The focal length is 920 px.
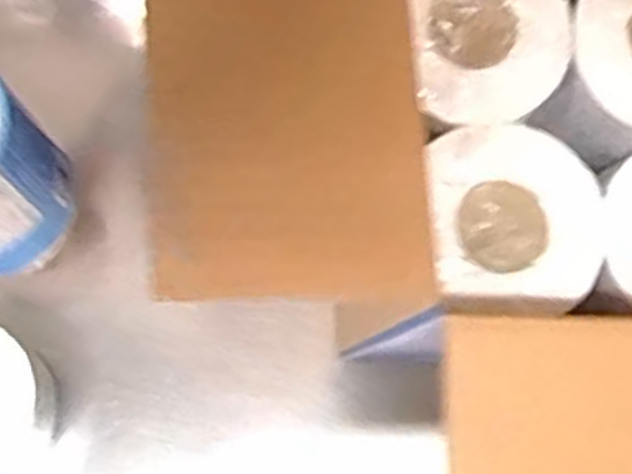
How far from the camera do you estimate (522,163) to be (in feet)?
1.430

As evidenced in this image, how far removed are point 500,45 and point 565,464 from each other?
0.215m

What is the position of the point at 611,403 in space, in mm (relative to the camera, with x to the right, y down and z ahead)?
(99, 56, 322)

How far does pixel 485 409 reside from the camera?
31.7 centimetres

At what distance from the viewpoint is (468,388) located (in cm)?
31.7

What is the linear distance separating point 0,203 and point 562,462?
1.013 ft

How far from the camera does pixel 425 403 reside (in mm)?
615

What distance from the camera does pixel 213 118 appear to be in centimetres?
28.7

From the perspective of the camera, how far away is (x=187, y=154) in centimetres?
28.1

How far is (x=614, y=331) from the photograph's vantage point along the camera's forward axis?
1.065 ft

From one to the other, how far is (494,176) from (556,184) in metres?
0.029

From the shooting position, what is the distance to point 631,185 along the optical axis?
1.468ft

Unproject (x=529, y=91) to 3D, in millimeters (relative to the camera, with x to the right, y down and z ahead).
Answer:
(102, -70, 444)

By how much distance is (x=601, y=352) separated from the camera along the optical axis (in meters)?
0.323

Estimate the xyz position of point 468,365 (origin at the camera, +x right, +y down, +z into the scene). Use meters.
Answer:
(0.051, 0.043, 0.317)
